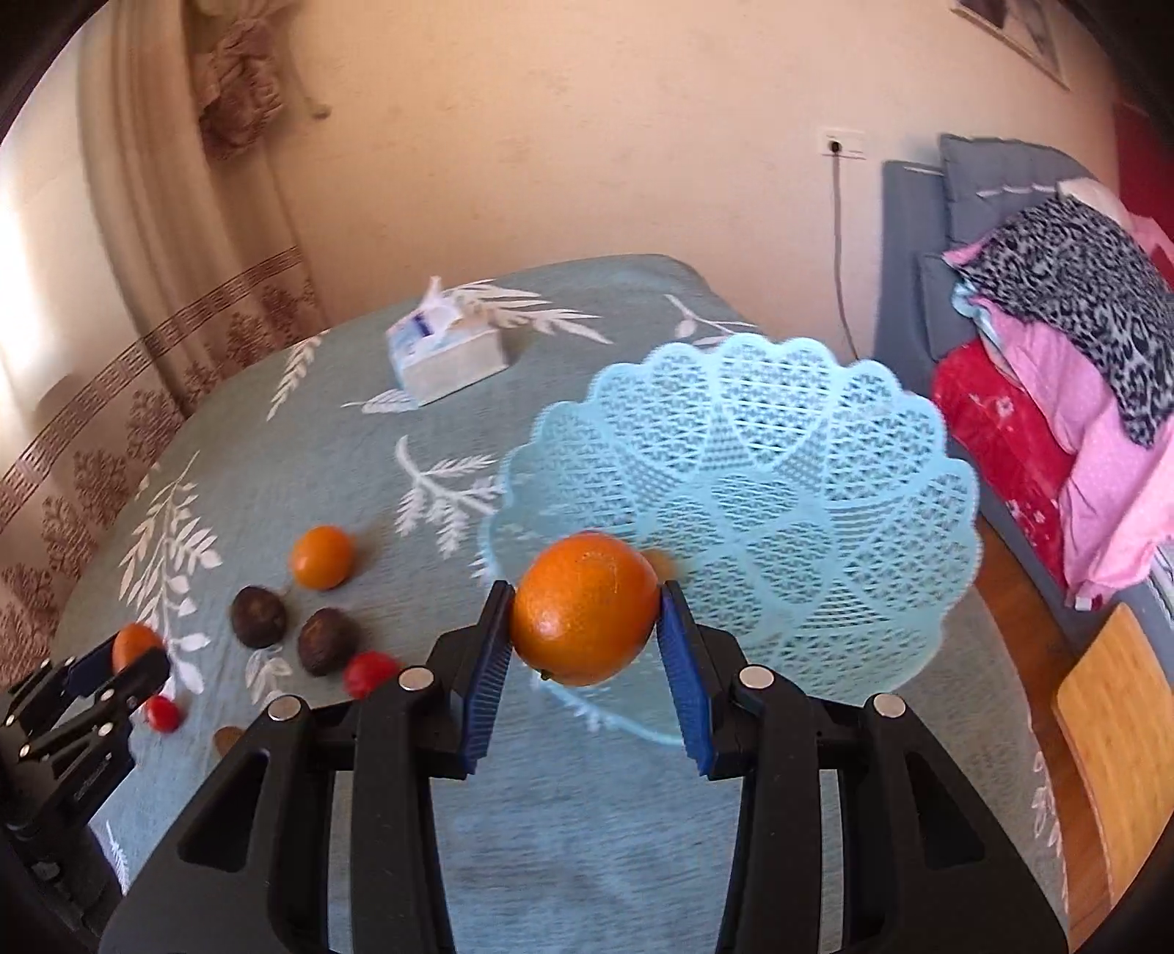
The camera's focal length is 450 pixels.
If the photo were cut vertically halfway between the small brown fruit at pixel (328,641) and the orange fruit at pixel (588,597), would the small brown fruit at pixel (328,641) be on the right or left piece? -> left
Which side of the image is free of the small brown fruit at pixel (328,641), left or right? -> right
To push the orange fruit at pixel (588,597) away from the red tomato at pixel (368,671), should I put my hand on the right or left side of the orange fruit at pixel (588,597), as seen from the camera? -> left
